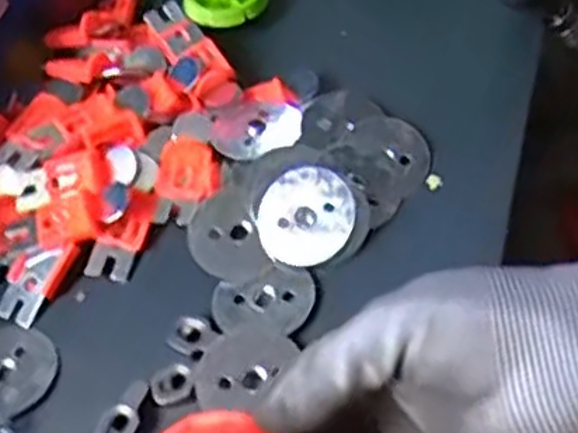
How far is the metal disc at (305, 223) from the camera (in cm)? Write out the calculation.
Edges: (306, 165), (305, 268)
Physical size ≈ 4.9 cm
Size in pixels = √((306 - 305)² + (268 - 165)²) = 103 px
Focal length ≈ 880 px
Distance = focal length · physical size / size in pixels = 880 · 4.9 / 103 = 41.9 cm
